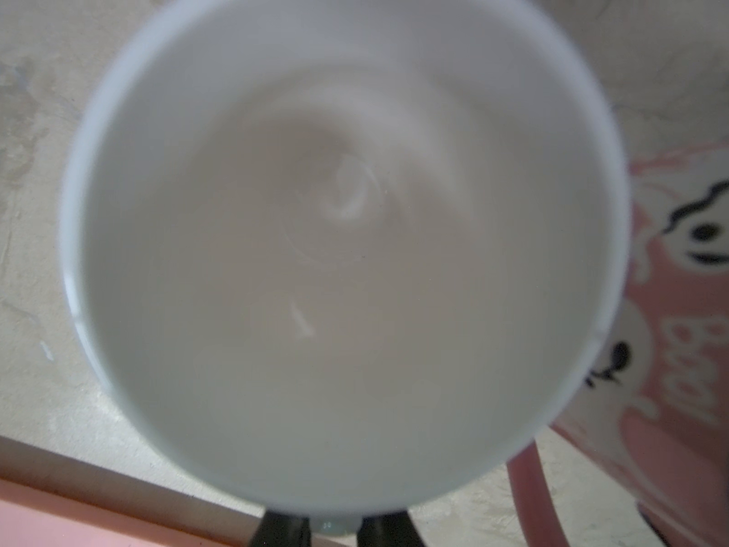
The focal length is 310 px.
In the real scene, the pink mug at (682, 308) and the spot at (25, 282) are separated by 20.9cm, point to point.
The camera depth at the spot at (19, 420) is 12.6cm.
In this image, the depth of the pink mug at (682, 308) is roughly 5.6cm.
Between the spot at (677, 411) and the spot at (132, 432), the distance is 19.0cm.
From where the picture was taken, the spot at (677, 411) is about 5.7cm away.
A string stretched from the spot at (493, 511) to the spot at (29, 223) would measure 28.1cm.
Between the spot at (20, 149) and the spot at (19, 420), the distance is 11.3cm.
The distance from the camera to the spot at (132, 432) comes out to 13.9cm.
